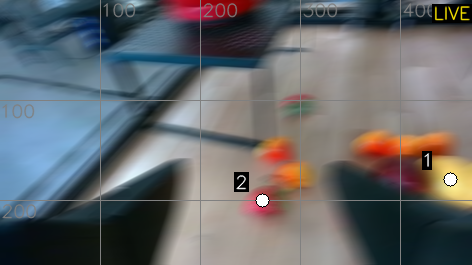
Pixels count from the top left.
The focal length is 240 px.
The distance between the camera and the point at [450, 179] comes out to 233 millimetres.
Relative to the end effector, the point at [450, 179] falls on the right.
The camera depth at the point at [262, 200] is 255 millimetres.
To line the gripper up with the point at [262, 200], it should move 17 millimetres to the right and 99 millimetres down.
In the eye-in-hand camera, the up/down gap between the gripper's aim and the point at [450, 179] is 66 millimetres down.
